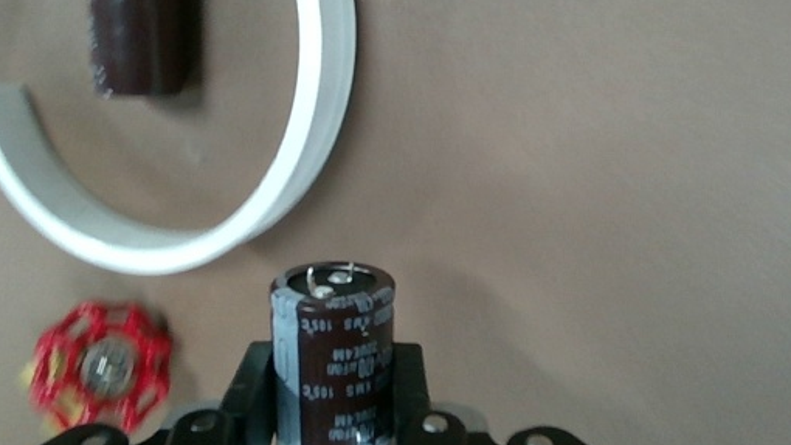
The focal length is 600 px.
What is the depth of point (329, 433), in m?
0.141
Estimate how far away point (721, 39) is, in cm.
15.8
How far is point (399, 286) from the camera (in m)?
0.205
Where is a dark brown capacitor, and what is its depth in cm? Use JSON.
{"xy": [140, 55], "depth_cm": 20.1}
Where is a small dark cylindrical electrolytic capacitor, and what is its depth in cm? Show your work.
Pixel: (332, 307)
Edges: (276, 374), (390, 374)
Size in pixels = 390 - 276 = 114 px
True size ≈ 2.7 cm
Depth = focal length · true size / size in pixels = 600 · 2.7 / 114 = 14.2 cm
